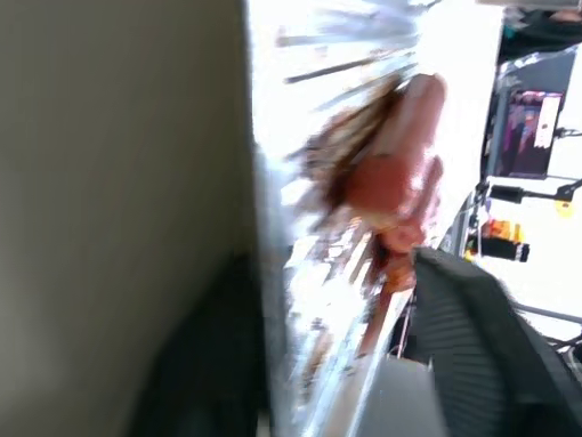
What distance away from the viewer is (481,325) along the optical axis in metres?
0.07

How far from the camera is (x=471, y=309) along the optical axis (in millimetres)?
70

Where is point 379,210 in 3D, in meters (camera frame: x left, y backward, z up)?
(-0.023, -0.115, 0.002)

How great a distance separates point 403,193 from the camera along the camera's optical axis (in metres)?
0.11

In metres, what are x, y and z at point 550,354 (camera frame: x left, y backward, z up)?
(-0.039, -0.065, -0.020)

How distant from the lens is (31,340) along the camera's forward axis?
6.2cm

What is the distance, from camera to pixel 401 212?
0.12 metres

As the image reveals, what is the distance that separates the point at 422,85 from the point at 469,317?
0.11m

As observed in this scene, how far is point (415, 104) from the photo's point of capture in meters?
0.15

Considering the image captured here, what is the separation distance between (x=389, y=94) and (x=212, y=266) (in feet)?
0.36

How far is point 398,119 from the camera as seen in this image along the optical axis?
0.450 ft

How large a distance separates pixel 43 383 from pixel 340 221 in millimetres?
84

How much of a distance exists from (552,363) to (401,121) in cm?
8.9

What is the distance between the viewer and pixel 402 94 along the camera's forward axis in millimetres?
171
